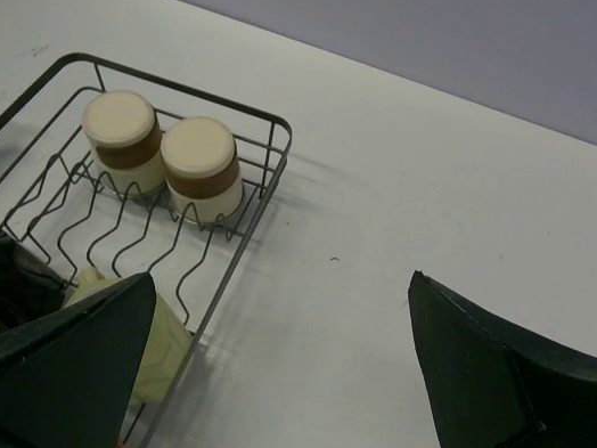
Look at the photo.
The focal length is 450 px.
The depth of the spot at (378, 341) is 0.426 metres.
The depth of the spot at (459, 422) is 0.104 metres.
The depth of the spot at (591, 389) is 0.058 metres.
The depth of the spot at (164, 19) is 0.634 metres.
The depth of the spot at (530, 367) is 0.074 metres.
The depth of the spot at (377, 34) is 0.558 metres.
